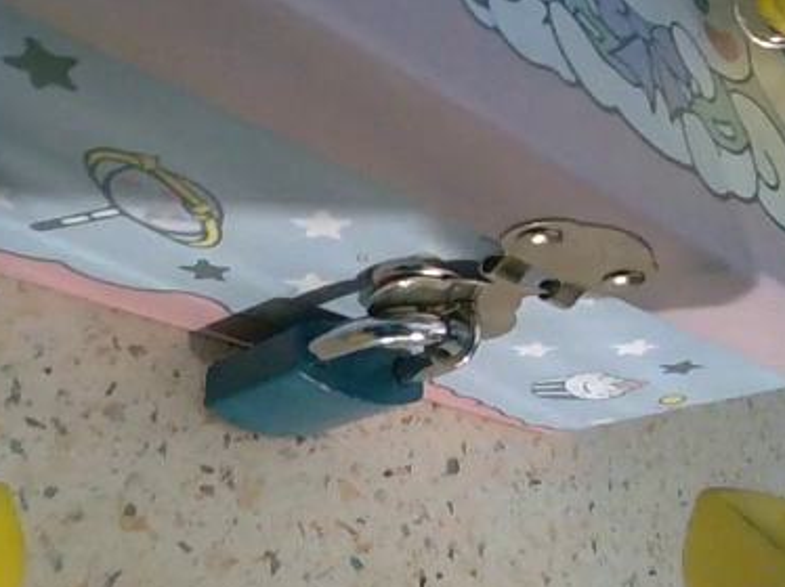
If the wrist camera rolled 180 degrees about its lens axis, on which side of the padlock at <309, 374> would the metal hasp at <569, 254> appear, left or right?
Left

If the photo is rotated 180 degrees, on which side of the padlock at <309, 374> does the metal hasp at <569, 254> appear, right or left?
Left

In OpenGL-style texture coordinates with v = 0 at the bottom of the image, which has the smaller v, the metal hasp at <569, 254> or the padlock at <309, 374>?
The padlock

